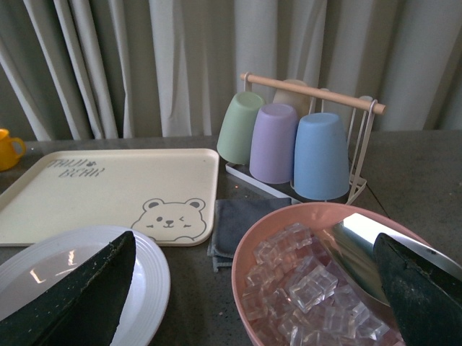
Query: How far past the fingertips, in the pointing direction, is the grey cloth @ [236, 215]?
A. 27 centimeters
B. 55 centimeters
Result: A
